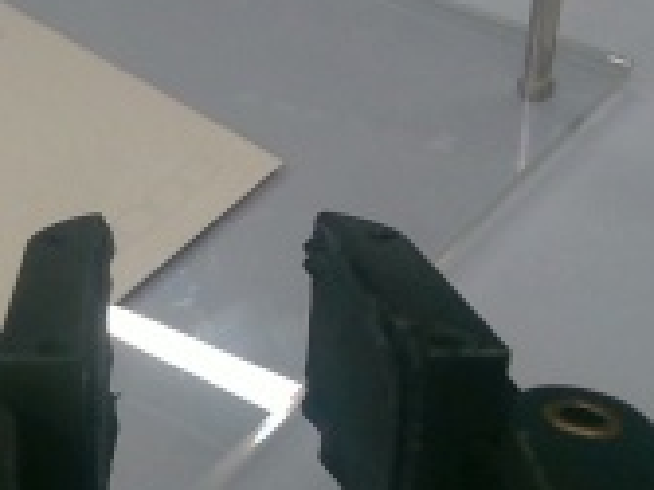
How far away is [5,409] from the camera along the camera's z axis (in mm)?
66

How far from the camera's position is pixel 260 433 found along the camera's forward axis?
0.166m

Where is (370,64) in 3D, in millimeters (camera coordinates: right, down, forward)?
(10, -48, 234)

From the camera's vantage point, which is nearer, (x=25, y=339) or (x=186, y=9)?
(x=25, y=339)

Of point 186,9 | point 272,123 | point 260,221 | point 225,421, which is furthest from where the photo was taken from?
point 186,9

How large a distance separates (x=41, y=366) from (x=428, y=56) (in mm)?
182

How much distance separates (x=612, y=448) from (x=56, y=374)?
0.145ft

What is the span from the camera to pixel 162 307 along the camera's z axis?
187 mm

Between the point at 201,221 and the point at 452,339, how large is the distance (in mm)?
132

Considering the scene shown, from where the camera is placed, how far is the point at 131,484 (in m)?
0.160

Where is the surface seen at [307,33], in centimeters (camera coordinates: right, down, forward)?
(-0.6, -6.0, 24.6)

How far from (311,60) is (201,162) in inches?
1.79

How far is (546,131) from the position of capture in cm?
21.2

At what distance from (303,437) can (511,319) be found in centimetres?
4.8

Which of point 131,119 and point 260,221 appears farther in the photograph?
point 131,119

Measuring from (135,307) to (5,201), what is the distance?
5.4 centimetres

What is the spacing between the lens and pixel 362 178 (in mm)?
208

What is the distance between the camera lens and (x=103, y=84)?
0.240 m

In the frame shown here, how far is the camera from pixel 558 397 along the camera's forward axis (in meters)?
0.078

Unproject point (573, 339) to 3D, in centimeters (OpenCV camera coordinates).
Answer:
(4.5, 1.8, 17.6)

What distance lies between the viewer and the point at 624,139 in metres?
0.208

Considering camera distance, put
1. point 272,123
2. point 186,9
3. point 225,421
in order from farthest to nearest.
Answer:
1. point 186,9
2. point 272,123
3. point 225,421

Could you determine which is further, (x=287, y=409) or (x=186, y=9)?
(x=186, y=9)
